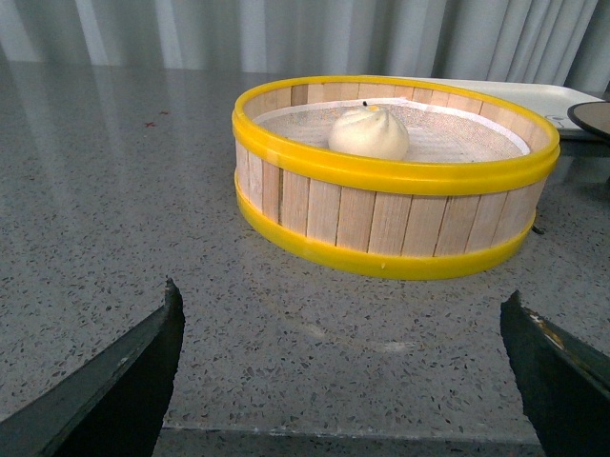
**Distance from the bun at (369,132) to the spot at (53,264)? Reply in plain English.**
The spot at (53,264) and the bun at (369,132) sit about 207 millimetres from each other.

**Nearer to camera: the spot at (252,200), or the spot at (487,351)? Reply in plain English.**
Between the spot at (252,200) and the spot at (487,351), the one that comes first in depth is the spot at (487,351).

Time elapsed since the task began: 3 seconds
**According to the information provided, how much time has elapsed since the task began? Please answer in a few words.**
3 seconds

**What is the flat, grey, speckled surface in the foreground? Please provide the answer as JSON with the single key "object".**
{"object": "countertop"}

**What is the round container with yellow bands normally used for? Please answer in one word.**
Steaming

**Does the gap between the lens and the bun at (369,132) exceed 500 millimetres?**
nope

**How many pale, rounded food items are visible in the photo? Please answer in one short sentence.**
There is one pale, rounded food item visible.

